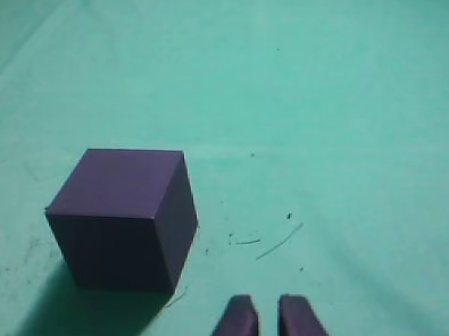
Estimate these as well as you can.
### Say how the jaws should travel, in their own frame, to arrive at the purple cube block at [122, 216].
62 millimeters to the left; 50 millimeters down; 127 millimeters forward

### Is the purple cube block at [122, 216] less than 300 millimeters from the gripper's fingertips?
yes

